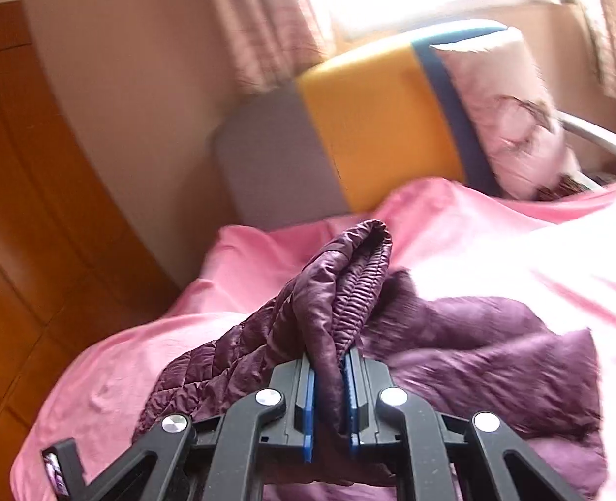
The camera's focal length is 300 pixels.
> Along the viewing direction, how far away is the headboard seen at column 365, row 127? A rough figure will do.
Roughly 83 centimeters.
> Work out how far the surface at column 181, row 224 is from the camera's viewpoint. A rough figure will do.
It's 143 centimeters away.
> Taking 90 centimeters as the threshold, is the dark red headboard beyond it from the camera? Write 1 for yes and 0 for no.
I don't see any dark red headboard in this image.
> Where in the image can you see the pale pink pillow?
column 508, row 112
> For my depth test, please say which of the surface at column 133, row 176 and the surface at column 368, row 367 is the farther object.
That would be the surface at column 133, row 176.
